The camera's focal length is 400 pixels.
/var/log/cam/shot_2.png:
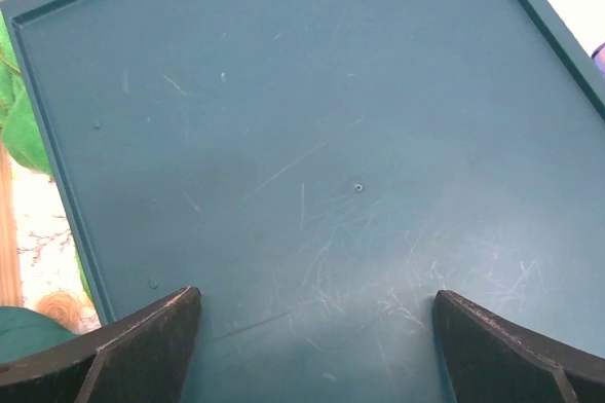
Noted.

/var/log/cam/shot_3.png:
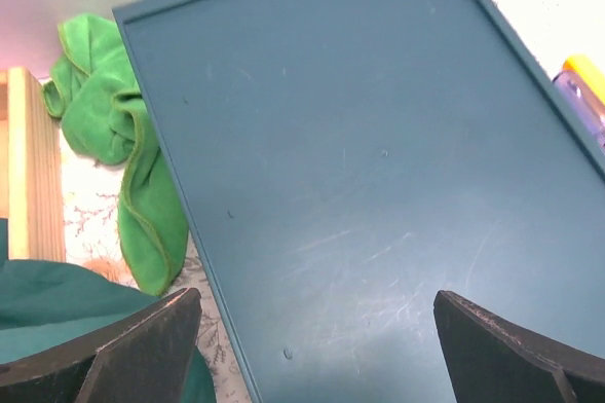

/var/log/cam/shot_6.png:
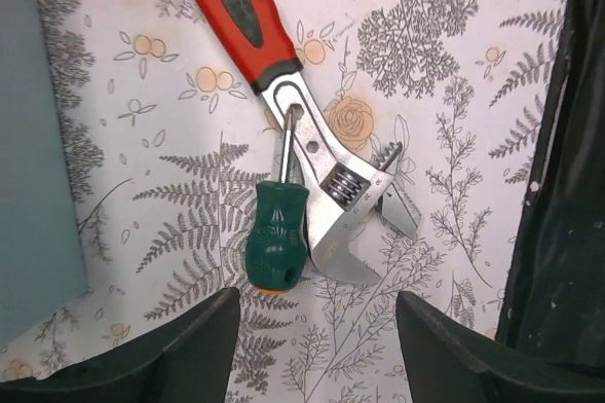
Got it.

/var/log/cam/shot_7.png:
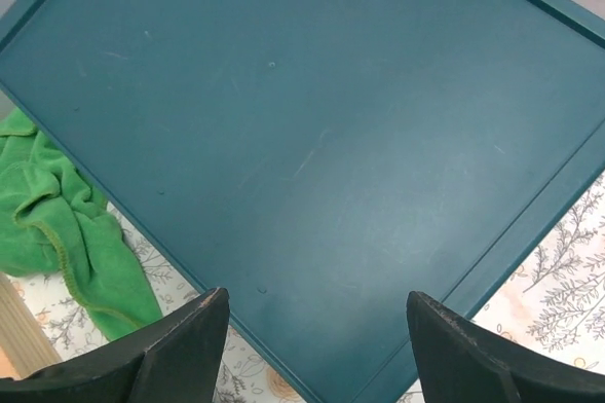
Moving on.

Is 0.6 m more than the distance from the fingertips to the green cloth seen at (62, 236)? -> Yes.
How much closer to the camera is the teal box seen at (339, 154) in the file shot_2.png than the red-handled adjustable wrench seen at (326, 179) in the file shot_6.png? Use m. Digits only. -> 0.055
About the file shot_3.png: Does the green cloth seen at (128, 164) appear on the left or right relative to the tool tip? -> left
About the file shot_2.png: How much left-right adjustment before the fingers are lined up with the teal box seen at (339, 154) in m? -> 0.009 to the right
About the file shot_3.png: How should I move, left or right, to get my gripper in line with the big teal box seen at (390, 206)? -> right
